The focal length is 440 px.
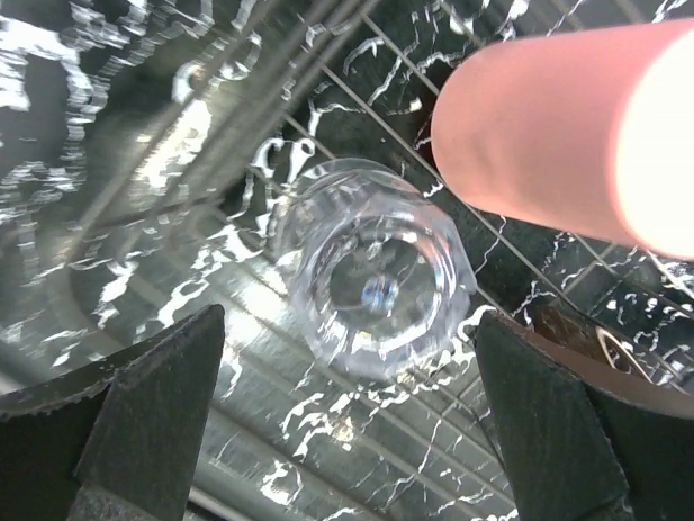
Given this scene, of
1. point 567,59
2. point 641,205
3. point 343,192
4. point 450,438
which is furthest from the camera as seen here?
point 450,438

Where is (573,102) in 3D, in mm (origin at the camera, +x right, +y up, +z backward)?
(62, 43, -120)

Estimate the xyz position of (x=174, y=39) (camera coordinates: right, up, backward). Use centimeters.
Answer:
(-8.9, 11.4, -22.7)

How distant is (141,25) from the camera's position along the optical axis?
223 millimetres

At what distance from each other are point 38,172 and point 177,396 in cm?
19.5

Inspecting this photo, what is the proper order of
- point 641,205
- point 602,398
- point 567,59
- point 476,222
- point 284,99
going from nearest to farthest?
point 602,398 < point 641,205 < point 567,59 < point 284,99 < point 476,222

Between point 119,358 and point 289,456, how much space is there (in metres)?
0.232

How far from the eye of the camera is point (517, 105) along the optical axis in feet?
0.485

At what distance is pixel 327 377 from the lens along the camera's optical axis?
288 millimetres

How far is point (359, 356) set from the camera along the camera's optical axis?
0.159 metres

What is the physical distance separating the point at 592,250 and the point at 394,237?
193 mm

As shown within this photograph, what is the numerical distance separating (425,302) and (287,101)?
0.470 feet

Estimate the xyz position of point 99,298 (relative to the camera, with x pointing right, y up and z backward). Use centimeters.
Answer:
(-14.6, -2.3, -26.0)

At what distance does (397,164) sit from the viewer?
0.255 metres

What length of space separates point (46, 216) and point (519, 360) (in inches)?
10.02

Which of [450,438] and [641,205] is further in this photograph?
[450,438]

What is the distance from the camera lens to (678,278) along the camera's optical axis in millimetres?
294

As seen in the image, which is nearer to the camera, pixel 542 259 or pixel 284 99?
pixel 284 99

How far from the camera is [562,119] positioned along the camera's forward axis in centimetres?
12.2

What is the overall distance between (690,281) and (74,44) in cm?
39.9

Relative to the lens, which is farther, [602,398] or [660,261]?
[660,261]

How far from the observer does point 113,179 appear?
0.795ft

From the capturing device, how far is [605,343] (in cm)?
22.1
